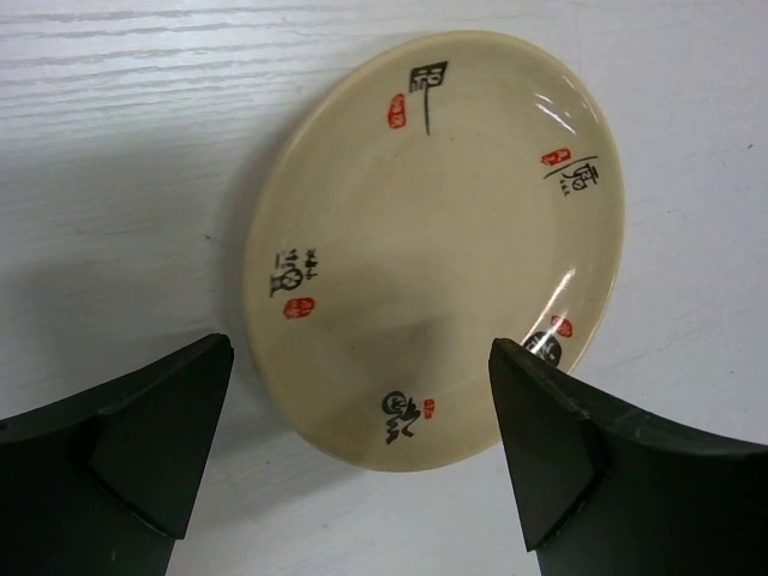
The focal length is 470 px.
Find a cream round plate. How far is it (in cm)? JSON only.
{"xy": [441, 210], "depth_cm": 17.1}
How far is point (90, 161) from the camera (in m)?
0.126
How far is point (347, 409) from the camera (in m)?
0.173
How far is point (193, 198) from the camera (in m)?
0.140
